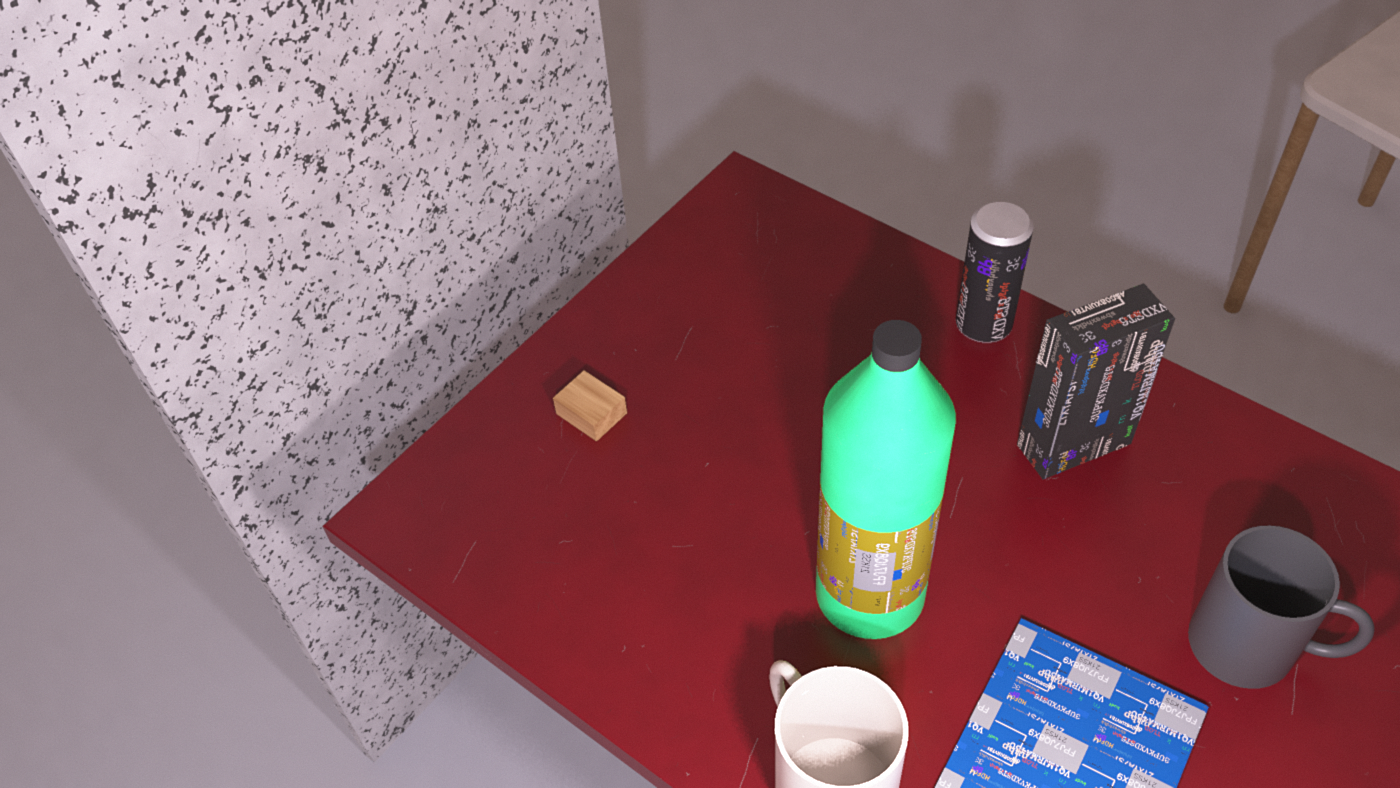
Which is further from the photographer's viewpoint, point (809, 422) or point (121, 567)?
point (121, 567)

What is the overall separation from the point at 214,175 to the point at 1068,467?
758 millimetres

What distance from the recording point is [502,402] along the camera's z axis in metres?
1.207

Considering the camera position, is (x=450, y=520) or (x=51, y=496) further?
(x=51, y=496)

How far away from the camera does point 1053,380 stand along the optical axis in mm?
1047

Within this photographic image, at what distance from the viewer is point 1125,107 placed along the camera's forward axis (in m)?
2.546

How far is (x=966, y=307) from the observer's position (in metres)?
1.200

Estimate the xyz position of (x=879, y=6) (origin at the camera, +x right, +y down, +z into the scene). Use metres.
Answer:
(0.376, -0.812, 2.780)

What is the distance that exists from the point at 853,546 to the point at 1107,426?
0.290m

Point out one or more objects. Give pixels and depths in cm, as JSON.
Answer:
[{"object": "block", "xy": [590, 405], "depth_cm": 117.1}]

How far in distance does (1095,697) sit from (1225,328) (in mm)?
1371

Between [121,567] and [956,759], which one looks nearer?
[956,759]

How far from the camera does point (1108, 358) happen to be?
1.021 metres

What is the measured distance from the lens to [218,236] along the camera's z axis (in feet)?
3.724

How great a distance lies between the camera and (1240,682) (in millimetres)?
998

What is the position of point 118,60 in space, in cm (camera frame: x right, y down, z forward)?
(-42.9, -24.6, 97.8)

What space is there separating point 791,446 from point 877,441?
0.309 m

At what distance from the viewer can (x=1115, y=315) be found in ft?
3.350
